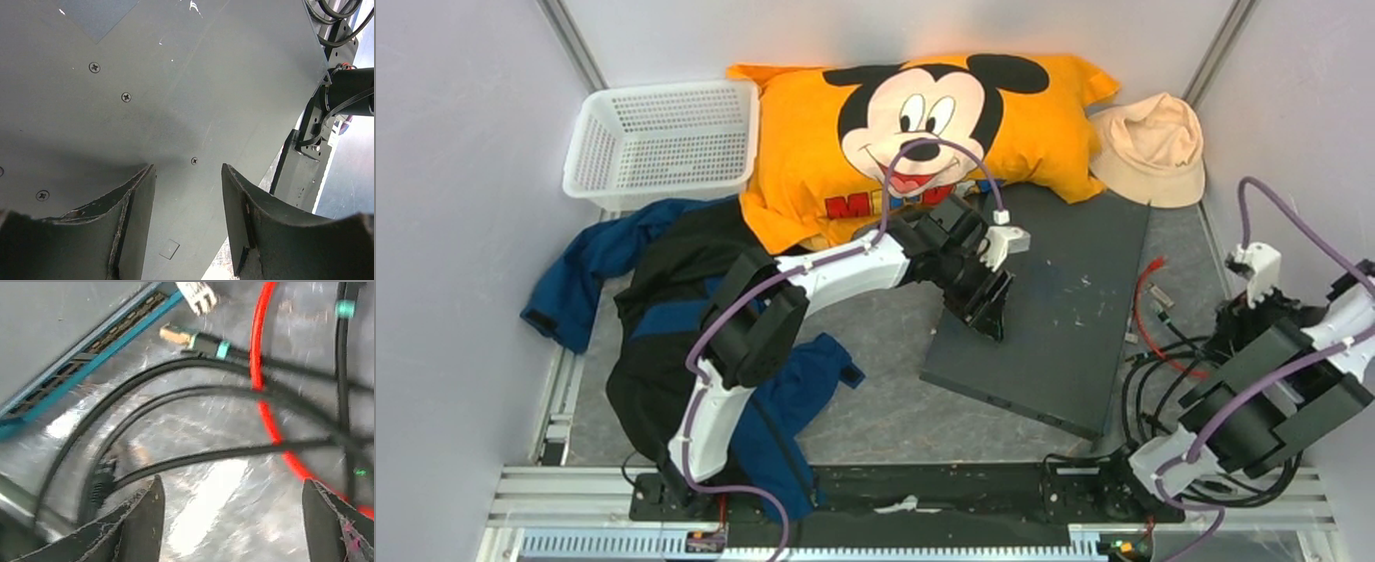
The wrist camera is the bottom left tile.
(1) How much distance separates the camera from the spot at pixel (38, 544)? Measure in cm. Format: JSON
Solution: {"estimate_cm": 30.5}
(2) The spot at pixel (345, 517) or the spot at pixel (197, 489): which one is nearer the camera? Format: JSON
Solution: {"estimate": "spot at pixel (345, 517)"}
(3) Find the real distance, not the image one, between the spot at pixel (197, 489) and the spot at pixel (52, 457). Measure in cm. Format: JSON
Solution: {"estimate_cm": 10.7}
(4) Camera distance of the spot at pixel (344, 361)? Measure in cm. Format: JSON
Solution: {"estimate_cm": 22.9}
